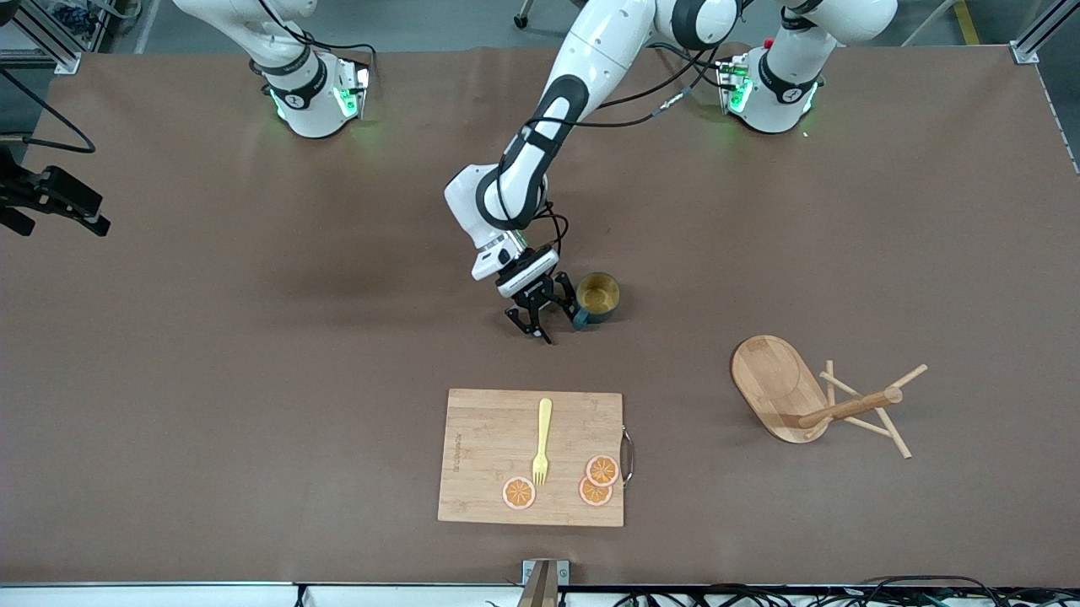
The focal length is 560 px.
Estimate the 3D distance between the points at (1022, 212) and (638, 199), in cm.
81.9
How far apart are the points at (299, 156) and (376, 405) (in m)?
0.619
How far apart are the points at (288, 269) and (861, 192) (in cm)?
124.7
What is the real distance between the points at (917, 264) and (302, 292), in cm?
128.1
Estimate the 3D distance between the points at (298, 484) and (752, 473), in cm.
83.0
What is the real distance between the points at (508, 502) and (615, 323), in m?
0.399
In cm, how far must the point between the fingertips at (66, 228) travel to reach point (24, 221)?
4.2
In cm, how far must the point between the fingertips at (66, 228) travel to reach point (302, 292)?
50.4
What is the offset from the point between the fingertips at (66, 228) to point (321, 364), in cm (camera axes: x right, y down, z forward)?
13.3, 21.1, 43.8
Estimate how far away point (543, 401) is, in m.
1.046
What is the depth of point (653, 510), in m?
0.995
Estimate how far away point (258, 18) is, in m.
1.047
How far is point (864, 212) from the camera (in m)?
1.207
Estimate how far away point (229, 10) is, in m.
0.975
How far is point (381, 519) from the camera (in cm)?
99.6
